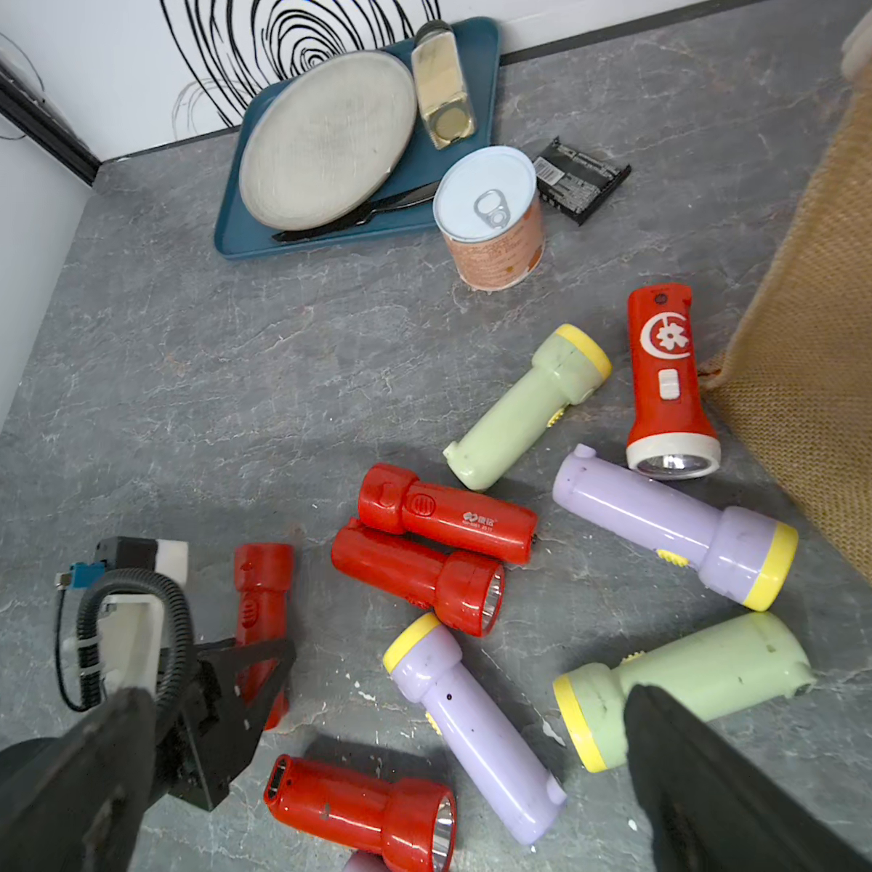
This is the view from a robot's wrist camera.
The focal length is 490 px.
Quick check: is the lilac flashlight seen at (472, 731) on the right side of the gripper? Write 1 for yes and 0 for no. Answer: 1
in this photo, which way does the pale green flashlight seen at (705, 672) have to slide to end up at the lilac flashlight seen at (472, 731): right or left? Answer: left
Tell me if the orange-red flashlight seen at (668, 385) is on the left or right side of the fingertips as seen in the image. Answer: right
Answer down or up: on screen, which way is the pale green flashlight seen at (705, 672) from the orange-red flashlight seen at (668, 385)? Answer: down
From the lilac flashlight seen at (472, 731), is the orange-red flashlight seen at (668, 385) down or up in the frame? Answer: up
